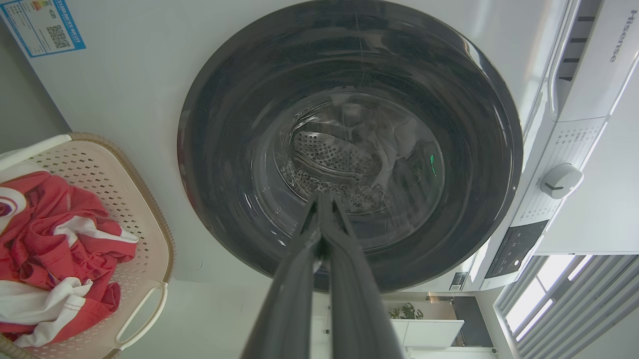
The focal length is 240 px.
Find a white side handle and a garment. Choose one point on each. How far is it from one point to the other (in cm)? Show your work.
White side handle: at (123, 344), depth ≈ 34.7 cm
Garment: at (65, 246), depth ≈ 32.4 cm
Gap in the image plane ≈ 16.5 cm
Depth gap = 34.7 - 32.4 = 2.3 cm
Total distance = √(gap in the image plane² + depth gap²) = √(16.5² + 2.3²) = 16.7 cm
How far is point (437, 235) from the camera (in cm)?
39.6
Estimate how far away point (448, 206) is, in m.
0.366
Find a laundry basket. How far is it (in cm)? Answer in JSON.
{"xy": [81, 157], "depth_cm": 34.2}
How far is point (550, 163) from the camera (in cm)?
35.1
